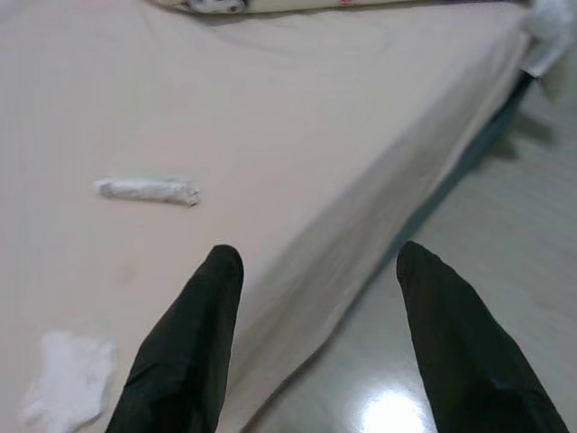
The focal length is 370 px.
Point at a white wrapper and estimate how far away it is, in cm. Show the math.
Pixel: (163, 189)
Edge pixels: (146, 201), (148, 177)
Apparent size = sqrt((148 - 146)**2 + (201 - 177)**2) = 24 px
Actual size ~ 3.0 cm
Depth = focal length * actual size / apparent size = 370 * 3.0 / 24 = 46.2 cm
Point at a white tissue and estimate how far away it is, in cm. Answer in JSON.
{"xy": [65, 399], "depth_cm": 34.9}
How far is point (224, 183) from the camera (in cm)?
46.0
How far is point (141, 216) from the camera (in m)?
0.449
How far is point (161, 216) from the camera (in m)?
0.445
